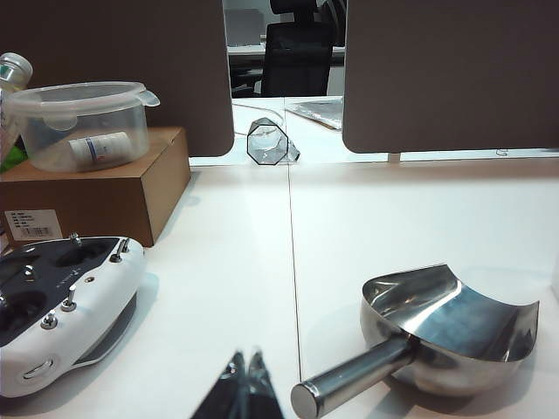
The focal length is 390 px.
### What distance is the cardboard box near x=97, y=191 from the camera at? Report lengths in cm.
44.2 cm

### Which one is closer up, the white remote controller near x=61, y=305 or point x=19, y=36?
the white remote controller near x=61, y=305

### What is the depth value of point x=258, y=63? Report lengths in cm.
300.8 cm

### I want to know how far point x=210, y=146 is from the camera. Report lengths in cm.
68.7 cm

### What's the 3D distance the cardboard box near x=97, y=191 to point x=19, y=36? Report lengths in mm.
339 mm

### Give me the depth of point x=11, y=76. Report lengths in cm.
49.0 cm

